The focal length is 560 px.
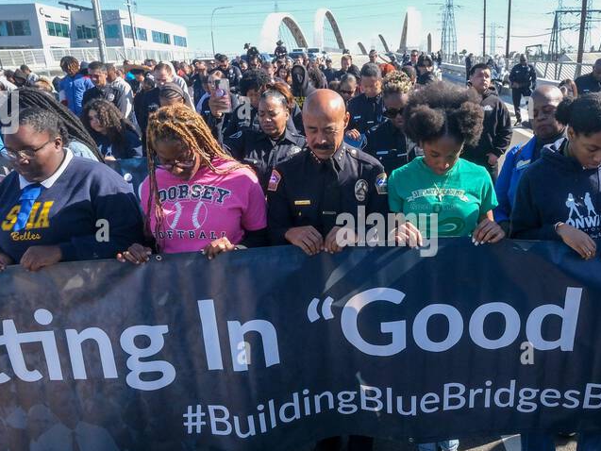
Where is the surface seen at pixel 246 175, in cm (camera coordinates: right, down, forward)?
(-27, -26, 308)

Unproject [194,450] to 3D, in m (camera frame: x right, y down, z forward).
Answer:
(-0.54, 1.17, 2.94)

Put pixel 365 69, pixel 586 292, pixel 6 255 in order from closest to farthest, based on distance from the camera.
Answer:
pixel 586 292 < pixel 6 255 < pixel 365 69

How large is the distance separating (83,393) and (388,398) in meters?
1.51

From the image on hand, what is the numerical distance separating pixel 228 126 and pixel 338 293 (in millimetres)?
4672

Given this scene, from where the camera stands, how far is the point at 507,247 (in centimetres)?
257

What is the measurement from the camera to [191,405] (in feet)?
9.44

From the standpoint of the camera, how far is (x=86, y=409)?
2923 millimetres

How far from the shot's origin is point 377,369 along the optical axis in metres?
2.75

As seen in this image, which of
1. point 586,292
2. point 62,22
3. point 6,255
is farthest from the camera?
point 62,22

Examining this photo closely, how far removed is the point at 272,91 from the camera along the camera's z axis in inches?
198

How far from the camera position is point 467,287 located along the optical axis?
8.56 ft

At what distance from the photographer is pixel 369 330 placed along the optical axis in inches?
107

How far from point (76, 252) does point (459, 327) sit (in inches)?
76.1

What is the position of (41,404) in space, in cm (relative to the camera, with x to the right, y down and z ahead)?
(-125, 89, 292)

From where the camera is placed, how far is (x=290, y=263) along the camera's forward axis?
2.72 meters

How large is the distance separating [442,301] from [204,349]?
3.91 ft

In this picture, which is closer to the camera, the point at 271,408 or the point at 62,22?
the point at 271,408

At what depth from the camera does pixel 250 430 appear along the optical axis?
2871 millimetres

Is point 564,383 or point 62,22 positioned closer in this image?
point 564,383

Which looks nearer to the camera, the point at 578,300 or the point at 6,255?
the point at 578,300

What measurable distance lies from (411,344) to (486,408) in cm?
53

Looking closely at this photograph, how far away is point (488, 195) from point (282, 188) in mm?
1109
